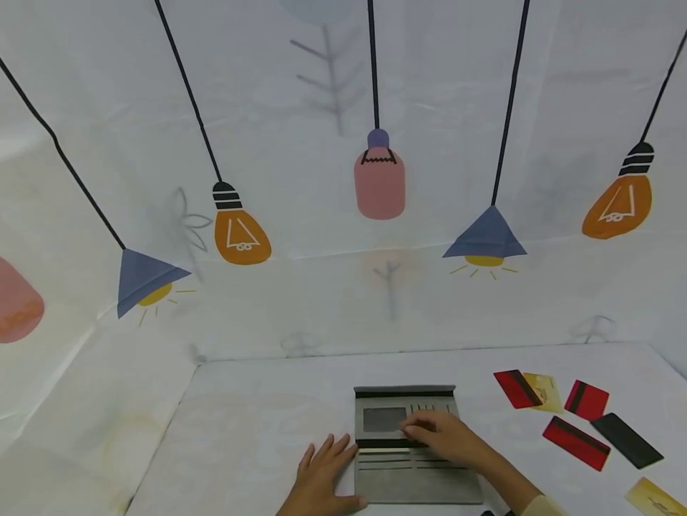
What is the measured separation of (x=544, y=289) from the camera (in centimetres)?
62.4

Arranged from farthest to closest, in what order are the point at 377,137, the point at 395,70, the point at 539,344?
the point at 539,344 → the point at 377,137 → the point at 395,70

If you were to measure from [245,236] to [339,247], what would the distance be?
163 mm

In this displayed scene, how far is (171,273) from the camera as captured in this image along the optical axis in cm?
61.8

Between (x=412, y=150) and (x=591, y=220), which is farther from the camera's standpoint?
(x=591, y=220)

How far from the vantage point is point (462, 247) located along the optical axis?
571mm

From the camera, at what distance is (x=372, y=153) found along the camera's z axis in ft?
1.559

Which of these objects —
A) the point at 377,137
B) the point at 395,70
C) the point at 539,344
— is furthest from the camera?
the point at 539,344

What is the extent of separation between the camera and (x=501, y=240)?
1.817 ft

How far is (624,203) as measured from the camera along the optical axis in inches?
20.55

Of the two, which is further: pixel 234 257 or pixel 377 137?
pixel 234 257

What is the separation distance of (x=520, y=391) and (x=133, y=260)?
2.469 feet

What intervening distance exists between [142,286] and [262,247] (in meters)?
0.225

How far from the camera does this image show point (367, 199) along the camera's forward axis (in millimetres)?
516

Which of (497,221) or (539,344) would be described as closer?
(497,221)

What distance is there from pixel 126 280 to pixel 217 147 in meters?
0.297

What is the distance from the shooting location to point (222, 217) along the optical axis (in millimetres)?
547

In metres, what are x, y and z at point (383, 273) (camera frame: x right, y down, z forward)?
(0.073, 0.031, 0.609)

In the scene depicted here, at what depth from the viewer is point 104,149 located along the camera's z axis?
1.487 ft

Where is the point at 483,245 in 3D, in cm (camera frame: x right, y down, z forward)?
(24.1, -2.3, 56.5)

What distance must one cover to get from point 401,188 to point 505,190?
159mm

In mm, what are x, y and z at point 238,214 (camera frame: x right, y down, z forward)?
(-173, -80, 540)

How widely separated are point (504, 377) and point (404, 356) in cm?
20.2
